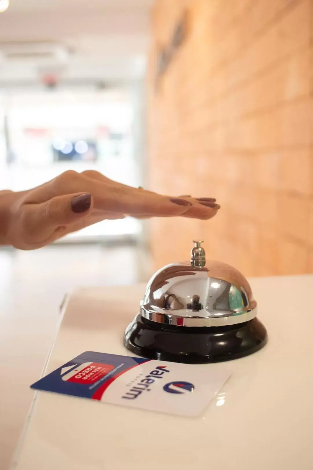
how far is the silver bell dome at 198,294 from the black bell base at 194,341 in real life
Measure in meters. Reply in plain English.

The distance is about 0.029 metres.

Give me the depth of the silver bell dome at 198,294. Measure in meters. Reply in plain English.

Roughly 0.427 metres.

Estimate the actual length of the black bell base at 194,341. Measure in meters. Reply in plain English.

Around 0.083 metres long.

How far should the jaws open to grab the silver bell dome at 198,294 in meters? Reply in plain English.

It's about 0.065 metres across.

